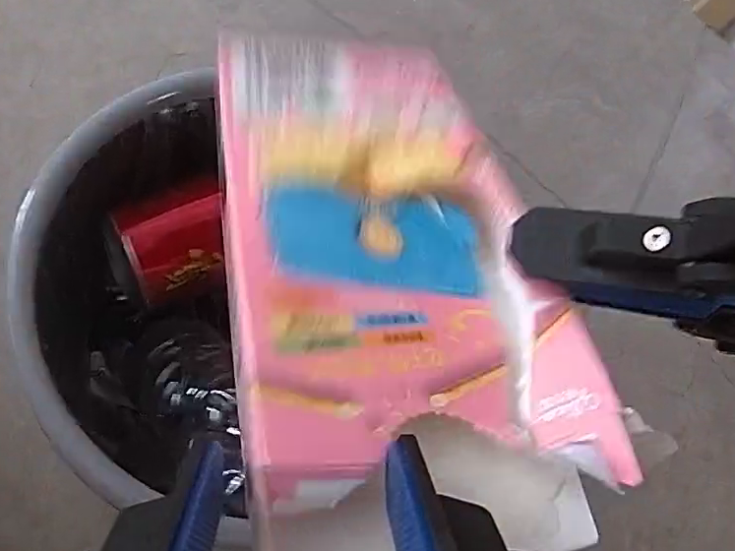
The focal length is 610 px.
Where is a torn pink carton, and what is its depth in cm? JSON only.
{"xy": [381, 307], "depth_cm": 14.0}
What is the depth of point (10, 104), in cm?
51.5
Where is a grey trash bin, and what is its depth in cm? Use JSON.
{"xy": [130, 152], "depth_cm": 28.9}
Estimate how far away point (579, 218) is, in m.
0.13
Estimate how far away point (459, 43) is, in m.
0.68
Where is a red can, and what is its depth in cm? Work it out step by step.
Position in the image: (167, 244)
Edge pixels: (156, 195), (187, 296)
Span in the image = sqrt((187 - 156)^2 + (296 - 195)^2) = 106 px
Real span ≈ 5.5 cm
Distance = focal length * real span / span in the image = 610 * 5.5 / 106 = 31.7 cm
